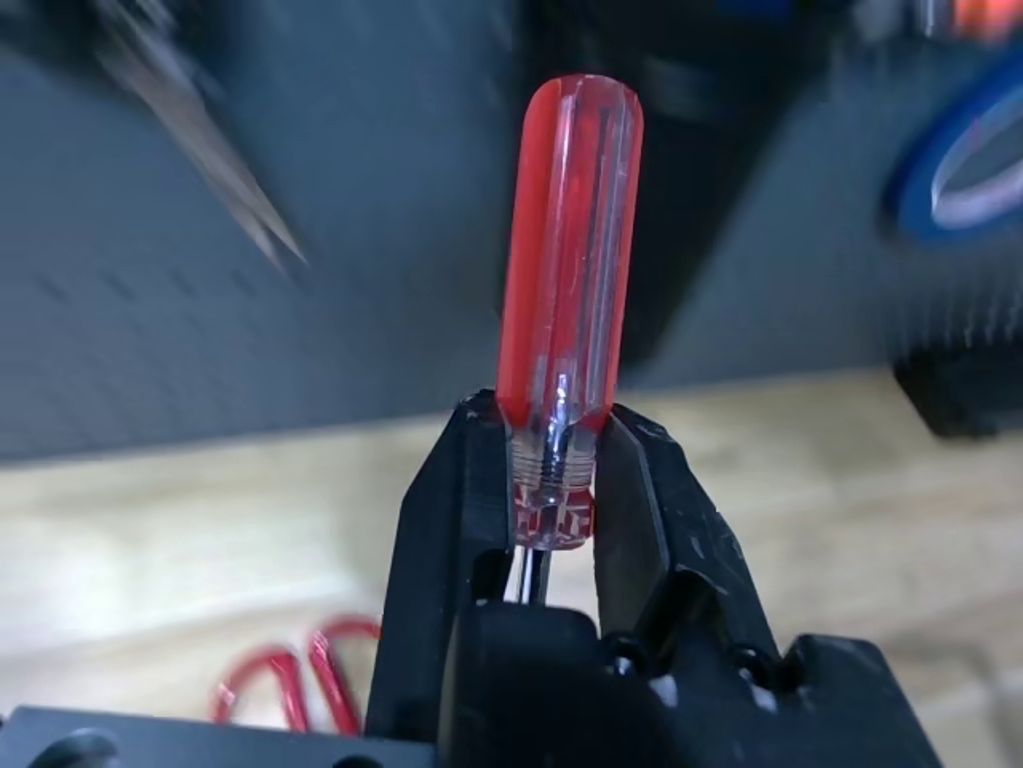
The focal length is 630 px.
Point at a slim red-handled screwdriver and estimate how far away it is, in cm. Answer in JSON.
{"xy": [568, 274], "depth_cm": 12.1}
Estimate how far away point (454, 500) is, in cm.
9.2
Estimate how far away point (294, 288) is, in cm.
27.0
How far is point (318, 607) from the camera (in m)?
0.35
